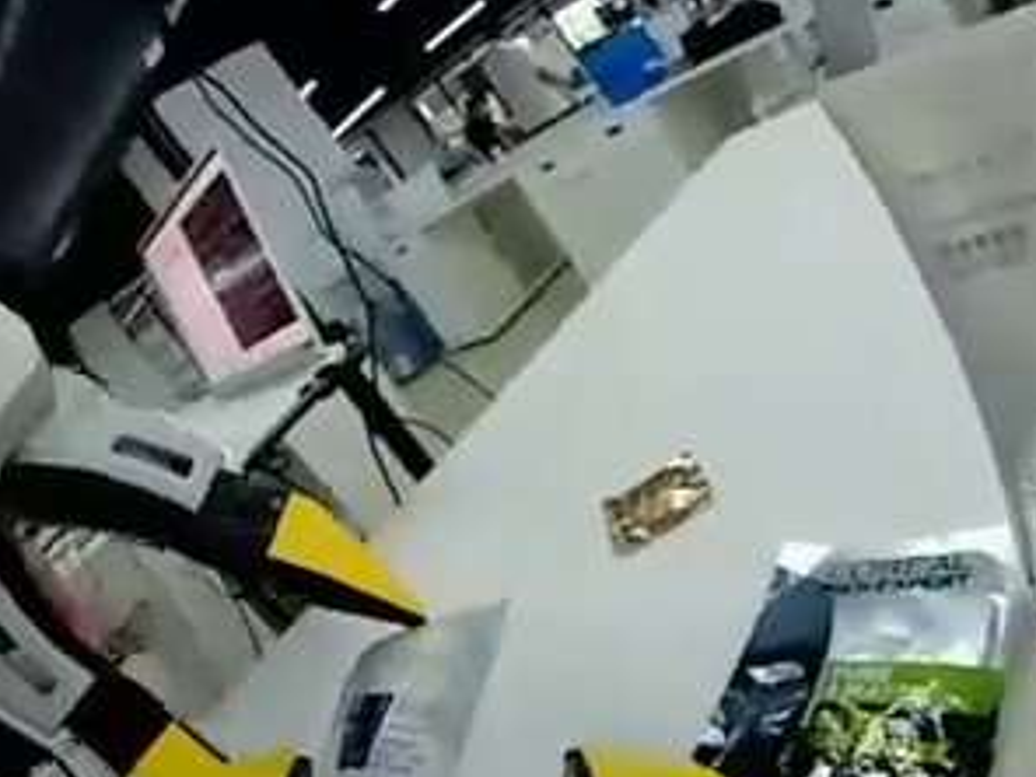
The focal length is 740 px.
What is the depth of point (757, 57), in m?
2.390
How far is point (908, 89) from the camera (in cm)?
12.3
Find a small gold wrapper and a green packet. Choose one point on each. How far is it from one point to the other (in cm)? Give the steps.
Small gold wrapper: at (673, 491), depth: about 41.0 cm
Green packet: at (852, 726), depth: about 20.7 cm
Offset across the image: about 6.5 cm
Depth offset = 41.0 - 20.7 = 20.3 cm
Distance = sqrt(offset across the image^2 + depth offset^2) = sqrt(6.5^2 + 20.3^2) = 21.3 cm
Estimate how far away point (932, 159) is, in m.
0.128
